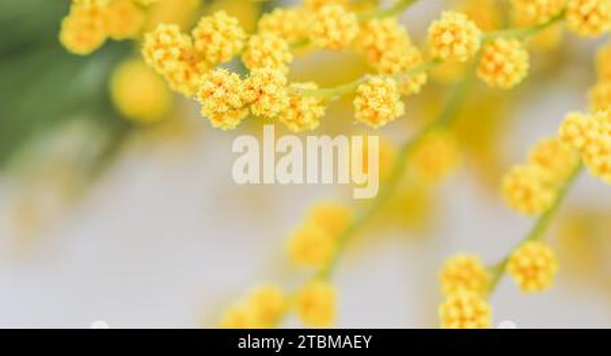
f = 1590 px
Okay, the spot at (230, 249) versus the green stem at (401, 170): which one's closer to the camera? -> the green stem at (401, 170)
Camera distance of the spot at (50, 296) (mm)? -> 232 millimetres
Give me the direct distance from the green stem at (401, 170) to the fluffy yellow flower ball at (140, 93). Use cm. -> 4.3 centimetres
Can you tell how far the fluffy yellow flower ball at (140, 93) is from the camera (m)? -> 0.222 metres
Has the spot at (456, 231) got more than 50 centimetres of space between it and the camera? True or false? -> false
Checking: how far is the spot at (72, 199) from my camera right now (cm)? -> 23.4 centimetres
